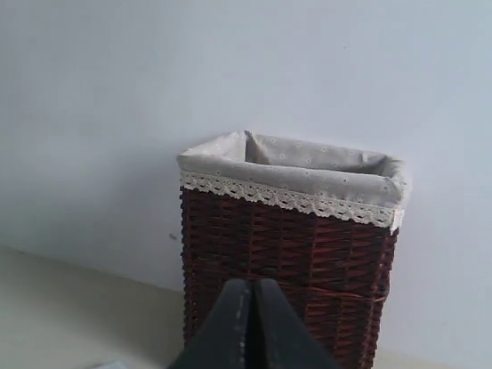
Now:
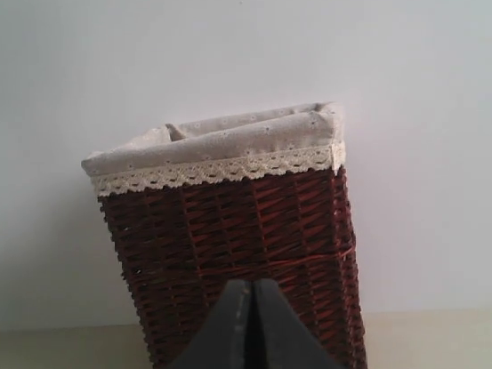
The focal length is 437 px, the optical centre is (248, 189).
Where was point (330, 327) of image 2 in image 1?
[344, 355]
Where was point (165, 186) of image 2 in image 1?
[242, 198]
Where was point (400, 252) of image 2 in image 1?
[419, 304]
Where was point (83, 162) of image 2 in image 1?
[179, 156]
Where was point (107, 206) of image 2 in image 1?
[186, 197]
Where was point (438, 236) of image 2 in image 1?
[458, 301]
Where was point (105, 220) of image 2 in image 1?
[181, 206]
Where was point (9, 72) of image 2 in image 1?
[124, 45]
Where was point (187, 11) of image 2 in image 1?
[296, 39]
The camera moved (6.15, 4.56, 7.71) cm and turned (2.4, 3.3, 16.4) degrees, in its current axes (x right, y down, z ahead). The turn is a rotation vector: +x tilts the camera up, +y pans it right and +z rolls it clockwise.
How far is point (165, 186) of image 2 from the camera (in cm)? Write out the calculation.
Same point in image 1: (242, 198)
Lens distortion: small
Corrected for the turn = (242, 198) rotated by (-2.4, -3.3, -16.4) degrees = (222, 221)
Parallax in x = 222 − 165 = 57 px
Pixels from centre = 222 − 248 = -26 px
Depth = (focal length × move right − pixels from centre × move ahead) ÷ parallax = (437 × 6.15 − (-26) × 7.71) ÷ 57 = (2687.55 − (-200.46)) ÷ 57 = 2888.01 ÷ 57 = 50.7 cm
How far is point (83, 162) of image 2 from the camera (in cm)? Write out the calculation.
Same point in image 1: (179, 156)
Lens distortion: small
Corrected for the turn = (179, 156) rotated by (-2.4, -3.3, -16.4) degrees = (149, 198)
Parallax in x = 149 − 83 = 66 px
Pixels from centre = 149 − 248 = -99 px
Depth = (focal length × move right − pixels from centre × move ahead) ÷ parallax = (437 × 6.15 − (-99) × 7.71) ÷ 66 = (2687.55 − (-763.29)) ÷ 66 = 3450.84 ÷ 66 = 52.3 cm
